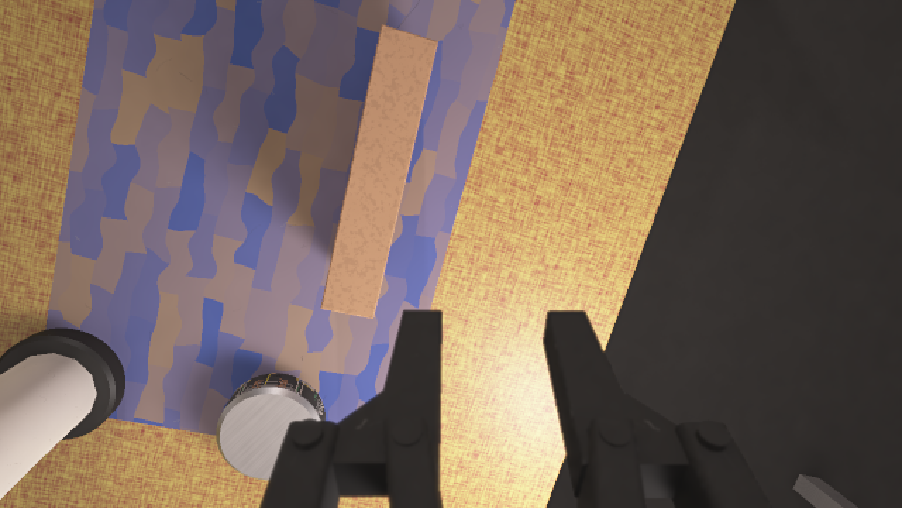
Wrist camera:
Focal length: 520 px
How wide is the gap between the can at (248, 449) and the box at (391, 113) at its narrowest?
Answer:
~104 mm.
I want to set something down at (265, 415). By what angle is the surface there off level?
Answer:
~0 degrees.
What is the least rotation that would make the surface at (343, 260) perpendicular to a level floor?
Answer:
~90 degrees.
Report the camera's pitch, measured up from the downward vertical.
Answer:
~14 degrees.
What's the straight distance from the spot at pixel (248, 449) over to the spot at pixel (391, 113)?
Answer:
~301 mm.
